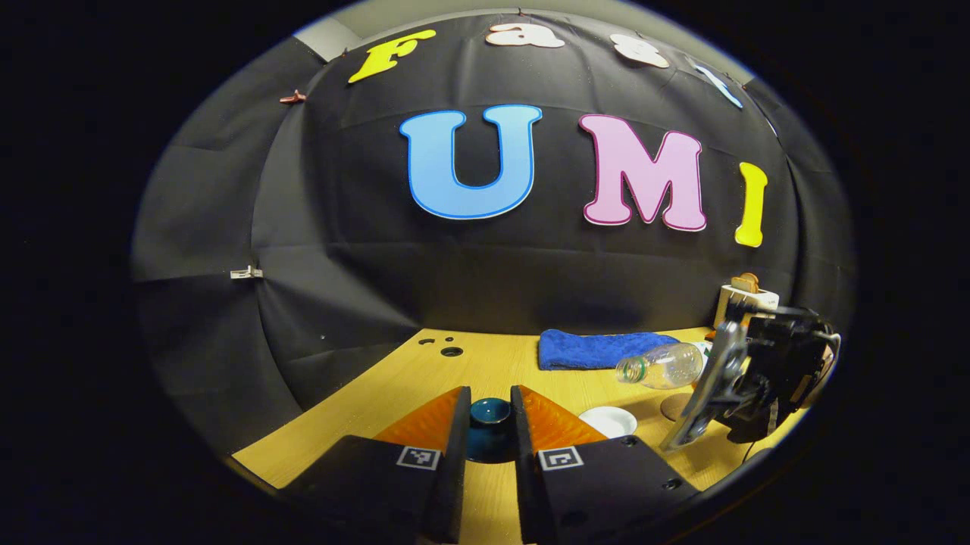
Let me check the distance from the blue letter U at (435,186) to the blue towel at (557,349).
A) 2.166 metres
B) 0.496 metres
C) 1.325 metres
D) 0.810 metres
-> B) 0.496 metres
